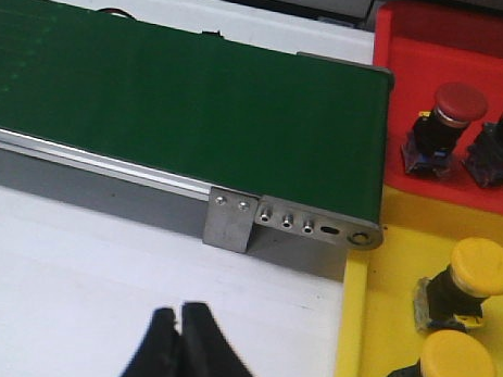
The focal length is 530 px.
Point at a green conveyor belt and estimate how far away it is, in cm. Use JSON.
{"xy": [218, 111], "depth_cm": 39.1}
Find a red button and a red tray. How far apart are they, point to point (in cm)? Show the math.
Red button: at (460, 102), depth ≈ 39.2 cm
Red tray: at (434, 46), depth ≈ 55.3 cm
Gap in the image plane ≈ 10.5 cm
Depth gap = 55.3 − 39.2 = 16.1 cm
Total distance = √(gap in the image plane² + depth gap²) = √(10.5² + 16.1²) = 19.2 cm
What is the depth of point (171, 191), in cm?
36.6
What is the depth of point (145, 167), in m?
0.36
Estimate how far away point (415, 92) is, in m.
0.51
